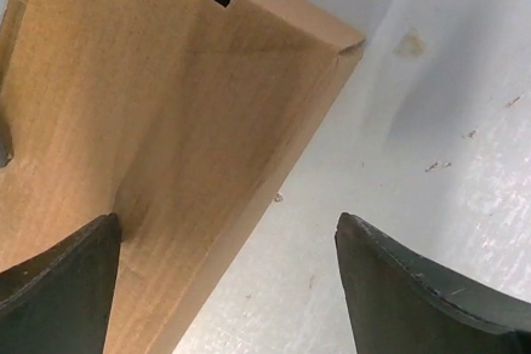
The cardboard near (142, 144) lies roughly 3.3 cm from the fingertips.
